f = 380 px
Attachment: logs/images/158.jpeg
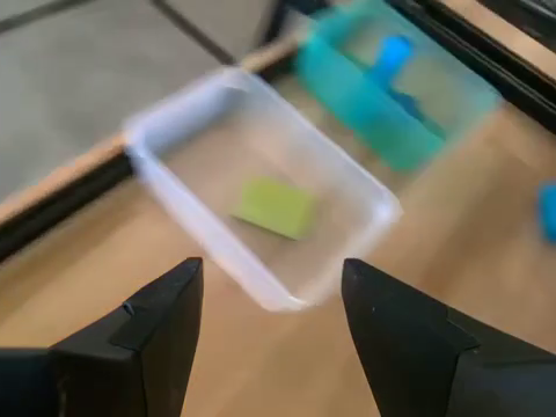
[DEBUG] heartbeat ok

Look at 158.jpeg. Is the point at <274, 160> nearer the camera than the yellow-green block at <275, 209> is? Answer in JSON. {"result": false}
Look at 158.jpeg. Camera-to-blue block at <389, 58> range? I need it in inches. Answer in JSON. {"result_in": 16.3}
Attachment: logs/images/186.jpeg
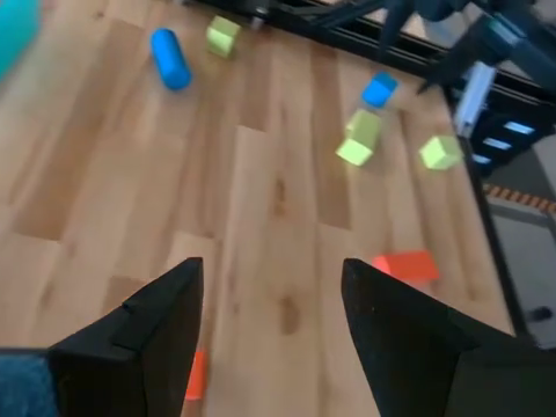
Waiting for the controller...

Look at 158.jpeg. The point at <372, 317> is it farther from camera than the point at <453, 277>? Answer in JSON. {"result": false}
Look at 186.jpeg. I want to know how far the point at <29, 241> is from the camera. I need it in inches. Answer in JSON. {"result_in": 10.8}
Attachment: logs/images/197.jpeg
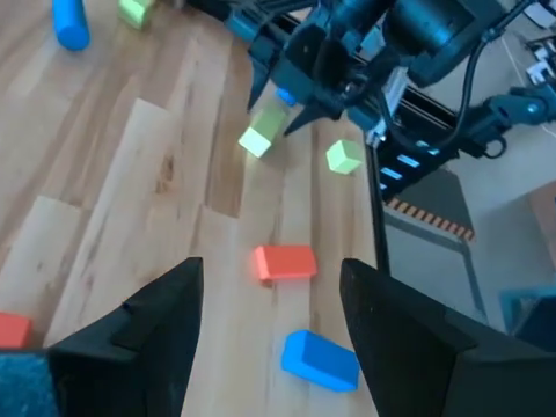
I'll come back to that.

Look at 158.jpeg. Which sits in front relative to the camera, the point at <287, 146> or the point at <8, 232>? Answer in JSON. {"result": "point at <8, 232>"}
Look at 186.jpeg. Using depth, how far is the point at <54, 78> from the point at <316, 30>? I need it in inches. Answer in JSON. {"result_in": 14.2}
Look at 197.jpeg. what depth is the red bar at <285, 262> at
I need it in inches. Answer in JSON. {"result_in": 14.6}
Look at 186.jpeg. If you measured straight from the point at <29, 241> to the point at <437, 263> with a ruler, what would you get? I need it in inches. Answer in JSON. {"result_in": 15.5}
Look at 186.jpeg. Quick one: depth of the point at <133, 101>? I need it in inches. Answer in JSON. {"result_in": 14.9}
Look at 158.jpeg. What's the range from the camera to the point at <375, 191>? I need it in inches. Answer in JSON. {"result_in": 12.3}
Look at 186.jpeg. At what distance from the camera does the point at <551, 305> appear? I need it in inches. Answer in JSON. {"result_in": 70.6}
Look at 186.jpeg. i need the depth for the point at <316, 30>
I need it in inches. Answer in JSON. {"result_in": 21.5}
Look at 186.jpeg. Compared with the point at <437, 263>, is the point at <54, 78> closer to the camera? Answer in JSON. {"result": true}
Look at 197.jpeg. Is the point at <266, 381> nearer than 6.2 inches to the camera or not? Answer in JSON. {"result": false}
